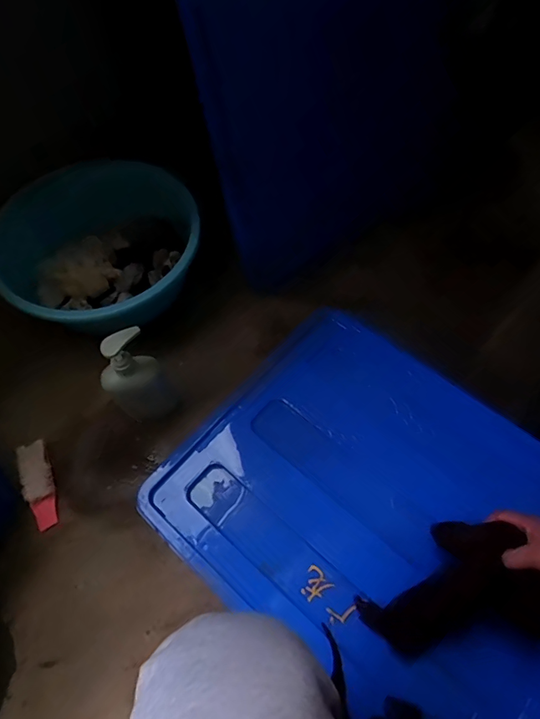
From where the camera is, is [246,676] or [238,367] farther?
[238,367]

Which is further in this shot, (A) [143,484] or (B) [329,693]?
(A) [143,484]

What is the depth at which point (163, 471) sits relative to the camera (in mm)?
707

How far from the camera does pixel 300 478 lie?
70.3 centimetres

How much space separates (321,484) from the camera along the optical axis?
0.700 metres

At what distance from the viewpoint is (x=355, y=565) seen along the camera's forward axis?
2.082 ft

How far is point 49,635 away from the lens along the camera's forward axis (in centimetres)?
60.3

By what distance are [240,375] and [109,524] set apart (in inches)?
16.14

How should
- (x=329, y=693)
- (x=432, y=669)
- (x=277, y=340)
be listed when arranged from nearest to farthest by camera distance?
(x=329, y=693)
(x=432, y=669)
(x=277, y=340)

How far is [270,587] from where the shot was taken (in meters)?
0.623

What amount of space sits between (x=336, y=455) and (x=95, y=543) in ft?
1.319

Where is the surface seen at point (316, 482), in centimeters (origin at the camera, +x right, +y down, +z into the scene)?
(7.4, 19.7, 70.0)

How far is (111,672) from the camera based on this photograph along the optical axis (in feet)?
1.875

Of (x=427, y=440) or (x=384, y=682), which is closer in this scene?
(x=384, y=682)

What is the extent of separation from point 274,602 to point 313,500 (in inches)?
6.04

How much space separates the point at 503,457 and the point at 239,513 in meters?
0.429

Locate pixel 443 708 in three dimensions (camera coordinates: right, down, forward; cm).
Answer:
(21.1, 42.4, 53.1)

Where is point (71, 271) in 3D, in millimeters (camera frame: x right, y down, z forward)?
(-369, -165, 814)

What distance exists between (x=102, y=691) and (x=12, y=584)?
201mm

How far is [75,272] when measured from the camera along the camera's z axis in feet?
2.668

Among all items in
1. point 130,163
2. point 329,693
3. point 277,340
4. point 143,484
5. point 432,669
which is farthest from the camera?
point 277,340

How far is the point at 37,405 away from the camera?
854 mm

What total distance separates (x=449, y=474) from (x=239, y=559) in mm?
354
